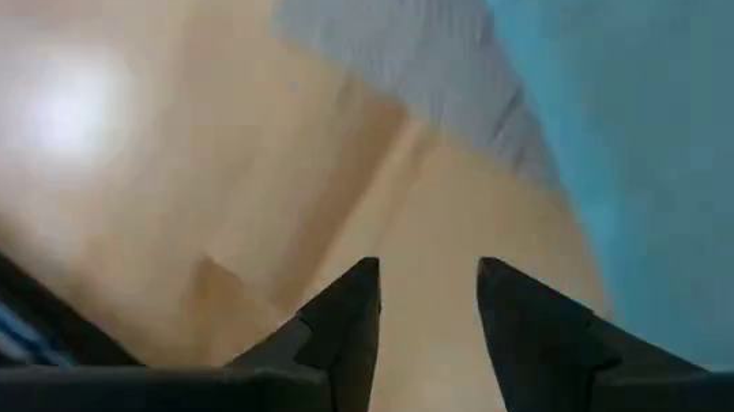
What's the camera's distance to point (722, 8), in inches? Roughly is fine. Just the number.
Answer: 4
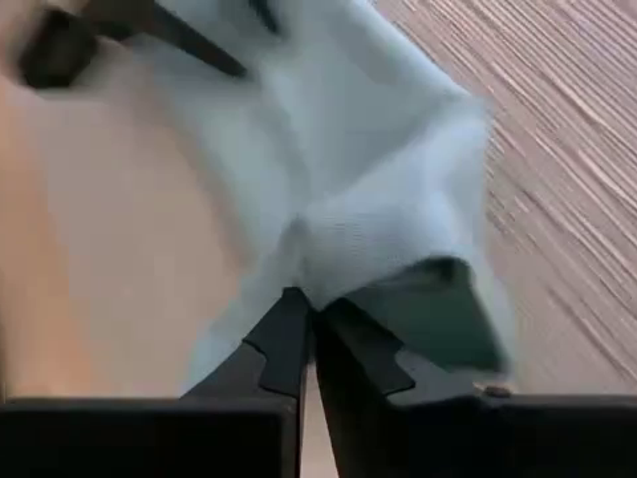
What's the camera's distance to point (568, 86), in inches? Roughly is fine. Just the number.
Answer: 7
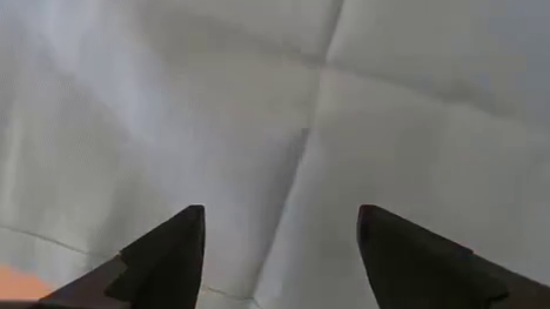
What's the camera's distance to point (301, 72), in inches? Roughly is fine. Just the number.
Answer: 5
